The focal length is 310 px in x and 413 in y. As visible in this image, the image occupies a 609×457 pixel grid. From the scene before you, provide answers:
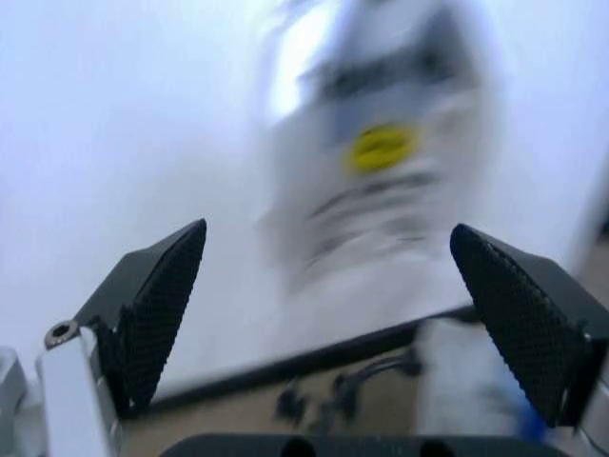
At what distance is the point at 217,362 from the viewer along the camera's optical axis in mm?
552

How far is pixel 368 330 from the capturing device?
624 mm

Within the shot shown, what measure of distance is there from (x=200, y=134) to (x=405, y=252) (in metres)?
0.360

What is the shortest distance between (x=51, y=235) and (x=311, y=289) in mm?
372

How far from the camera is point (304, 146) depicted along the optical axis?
0.376 metres

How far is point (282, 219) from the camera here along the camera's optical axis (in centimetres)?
42.0

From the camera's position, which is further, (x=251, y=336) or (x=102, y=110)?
(x=251, y=336)

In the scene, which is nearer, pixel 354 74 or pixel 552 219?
pixel 354 74

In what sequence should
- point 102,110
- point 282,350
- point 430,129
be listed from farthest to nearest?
1. point 282,350
2. point 430,129
3. point 102,110

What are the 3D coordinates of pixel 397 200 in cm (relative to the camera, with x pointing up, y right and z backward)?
(3.8, 15.1, -49.6)

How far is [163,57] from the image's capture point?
1.091 ft

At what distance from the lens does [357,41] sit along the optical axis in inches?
14.11

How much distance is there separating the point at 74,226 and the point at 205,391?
31.5 centimetres

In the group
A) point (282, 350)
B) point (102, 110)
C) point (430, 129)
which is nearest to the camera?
point (102, 110)

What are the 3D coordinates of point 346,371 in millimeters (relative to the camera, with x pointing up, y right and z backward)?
(-212, 88, -625)

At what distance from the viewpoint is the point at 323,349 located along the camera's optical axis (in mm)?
612

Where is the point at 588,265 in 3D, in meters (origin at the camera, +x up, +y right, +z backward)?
(-0.063, 0.734, -0.789)

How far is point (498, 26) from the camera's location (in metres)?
0.416

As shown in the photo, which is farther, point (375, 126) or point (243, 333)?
point (243, 333)

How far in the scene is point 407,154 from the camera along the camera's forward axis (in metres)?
0.462

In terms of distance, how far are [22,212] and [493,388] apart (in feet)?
1.760

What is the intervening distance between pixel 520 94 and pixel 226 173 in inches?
17.91

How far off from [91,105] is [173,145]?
0.288 ft
